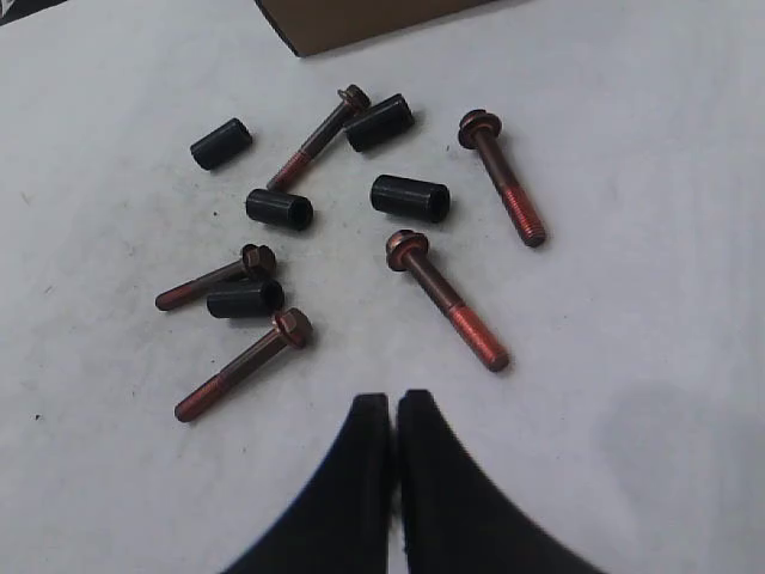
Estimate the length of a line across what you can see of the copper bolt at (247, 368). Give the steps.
Actual size ≈ 7.2 cm
Edge pixels: (191, 420), (305, 316)
Apparent size = √((305 − 191)² + (420 − 316)²) = 154 px
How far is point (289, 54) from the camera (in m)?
0.390
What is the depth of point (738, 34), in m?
0.242
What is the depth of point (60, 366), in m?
0.326
